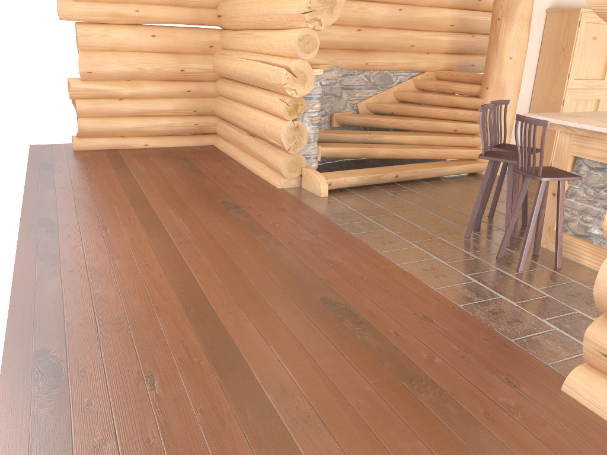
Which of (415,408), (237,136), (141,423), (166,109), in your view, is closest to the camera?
(141,423)

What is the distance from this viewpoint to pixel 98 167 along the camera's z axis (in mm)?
7547

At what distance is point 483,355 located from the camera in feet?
11.0

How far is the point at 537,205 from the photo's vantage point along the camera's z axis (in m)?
4.48

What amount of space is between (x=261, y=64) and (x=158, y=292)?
402 cm

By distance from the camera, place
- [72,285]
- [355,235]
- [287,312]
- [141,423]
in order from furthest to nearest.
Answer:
1. [355,235]
2. [72,285]
3. [287,312]
4. [141,423]

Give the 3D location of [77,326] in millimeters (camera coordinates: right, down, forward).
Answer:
(-1497, 657, 3481)

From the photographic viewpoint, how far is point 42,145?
29.1 ft

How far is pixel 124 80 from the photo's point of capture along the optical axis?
8569mm

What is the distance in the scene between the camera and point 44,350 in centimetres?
321

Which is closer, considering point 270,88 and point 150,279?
point 150,279

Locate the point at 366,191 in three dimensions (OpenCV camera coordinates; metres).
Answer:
(0.83, -0.47, 6.91)

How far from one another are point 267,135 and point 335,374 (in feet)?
15.0

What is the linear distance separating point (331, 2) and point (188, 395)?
15.5 ft

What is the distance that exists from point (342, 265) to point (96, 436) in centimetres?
256

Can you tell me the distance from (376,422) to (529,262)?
9.16 feet

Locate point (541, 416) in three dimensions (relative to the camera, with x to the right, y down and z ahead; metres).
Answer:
(1.27, 1.01, 2.81)

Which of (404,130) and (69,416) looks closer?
(69,416)

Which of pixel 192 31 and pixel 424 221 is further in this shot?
pixel 192 31

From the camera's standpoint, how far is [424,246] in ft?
16.7

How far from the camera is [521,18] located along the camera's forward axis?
7.35 m

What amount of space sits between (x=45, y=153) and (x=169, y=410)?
682 centimetres

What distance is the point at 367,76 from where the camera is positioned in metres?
8.35
